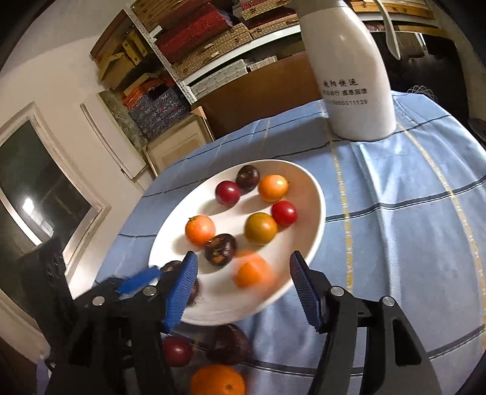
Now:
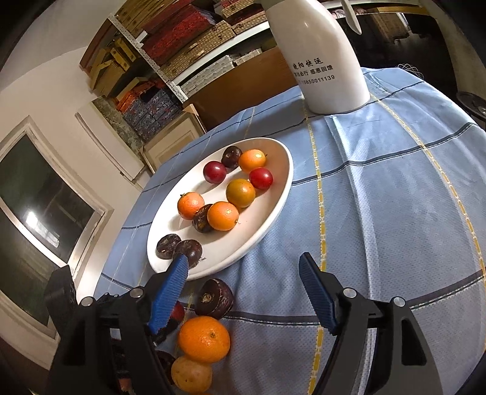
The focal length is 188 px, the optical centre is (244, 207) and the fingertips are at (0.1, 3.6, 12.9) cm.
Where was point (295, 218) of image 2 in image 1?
[320, 263]
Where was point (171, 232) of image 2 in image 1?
[176, 257]
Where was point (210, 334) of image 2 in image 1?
[227, 385]
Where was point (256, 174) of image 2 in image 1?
[279, 208]
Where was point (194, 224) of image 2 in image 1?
[206, 255]
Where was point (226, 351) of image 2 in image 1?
out of view
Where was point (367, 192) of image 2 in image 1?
[397, 242]
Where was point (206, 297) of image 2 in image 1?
[220, 343]
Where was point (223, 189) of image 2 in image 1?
[237, 215]
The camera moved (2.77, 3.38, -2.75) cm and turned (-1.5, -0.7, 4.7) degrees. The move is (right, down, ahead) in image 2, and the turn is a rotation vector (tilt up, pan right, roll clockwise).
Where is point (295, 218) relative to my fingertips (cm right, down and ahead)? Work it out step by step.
In image 1: (320, 263)
Lens distortion: too large to triangulate
Depth ≈ 20.1 cm
Right of the camera ≈ 5.6 cm
Down from the camera ≈ 1.3 cm
Offset = (right, down, depth) - fingertips = (5.6, 1.3, 20.1) - (0.1, 3.6, 12.9) = (5.5, -2.3, 7.2) cm
Between the fingers? no
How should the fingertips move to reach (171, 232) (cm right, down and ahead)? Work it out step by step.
In image 1: (176, 257)
Lens distortion: too large to triangulate
Depth ≈ 30.6 cm
Right of the camera ≈ -12.6 cm
Down from the camera ≈ 4.4 cm
Offset = (right, down, depth) - fingertips = (-12.6, 4.4, 30.6) - (0.1, 3.6, 12.9) = (-12.7, 0.8, 17.7) cm
Between the fingers? no
